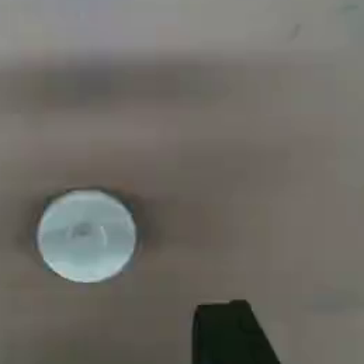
> width of the lid at 85,237? Measure in cm. Reply in plain English.
The estimated width of the lid at 85,237 is 6.3 centimetres.
> What distance is the lid at 85,237 from the camera at? Measure in cm. Reply in plain English.
The depth of the lid at 85,237 is 34.4 centimetres.
